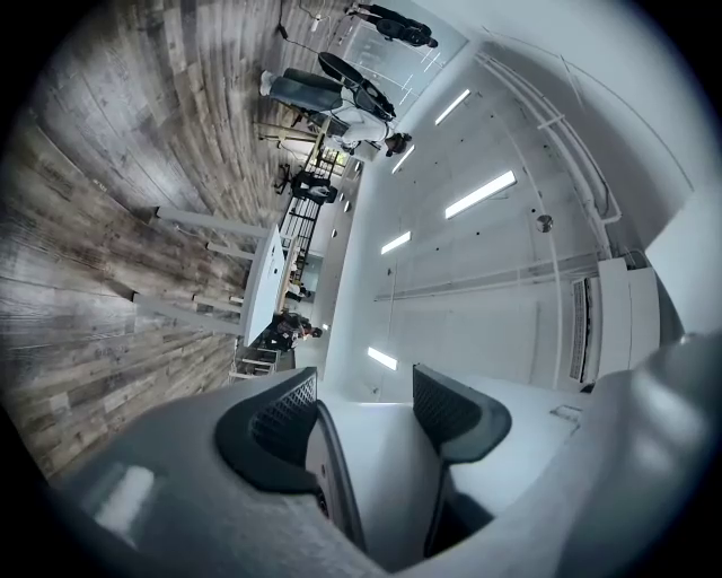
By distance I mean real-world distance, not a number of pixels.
[request] distance the point at (458, 191) and the point at (411, 190)
Roughly is fine. Reply in plain English.
[reply] Roughly 7 ft.
[request] distance the point at (307, 229) and the point at (420, 266)
Roughly is fine. Reply in plain English.
[reply] Roughly 13 ft.
[request] distance the point at (407, 370) and the point at (354, 359)
Roughly is fine. Reply in plain English.
[reply] Roughly 6 ft.
[request] Which is farther out, the point at (307, 229) or the point at (458, 191)? Reply in plain English.
[reply] The point at (307, 229) is more distant.
[request] Relative to the camera, is the point at (411, 234) nearer than the point at (420, 266)?
[reply] yes
[request] Depth check: which is nearer the camera, the point at (411, 190) or the point at (407, 370)? Reply in plain English.
[reply] I'd say the point at (407, 370).
[request] So how far away from us is the point at (354, 359) in this picture? Roughly is fine. Reply in plain English.
[reply] Maybe 15 ft.
